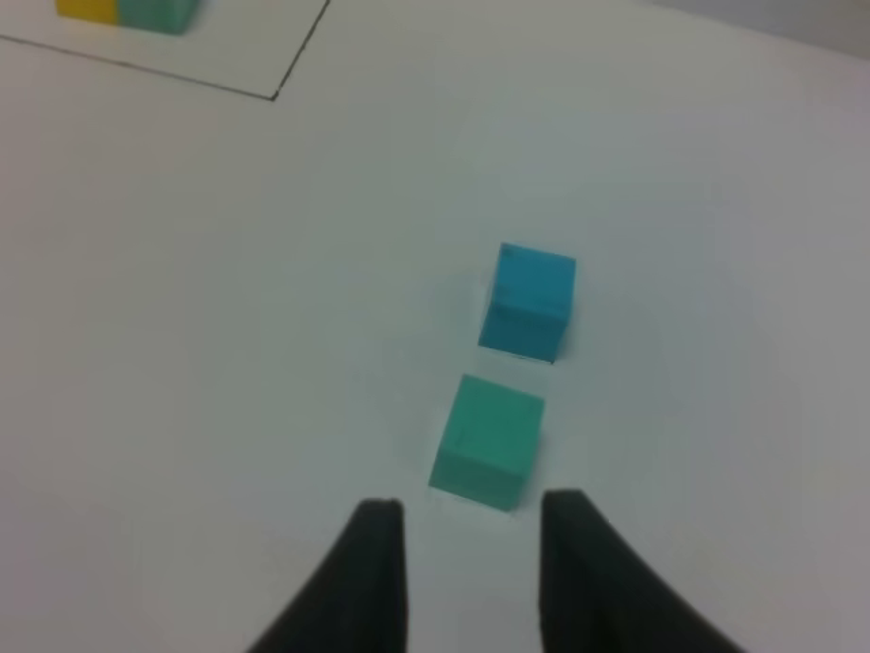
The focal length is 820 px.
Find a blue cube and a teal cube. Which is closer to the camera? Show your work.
Blue cube: at (532, 298), depth ≈ 40.7 cm
Teal cube: at (490, 441), depth ≈ 35.8 cm
Compare the depths: 35.8 < 40.7
Answer: teal cube
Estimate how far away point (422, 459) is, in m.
0.387
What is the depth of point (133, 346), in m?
0.405
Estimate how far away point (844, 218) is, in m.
0.533
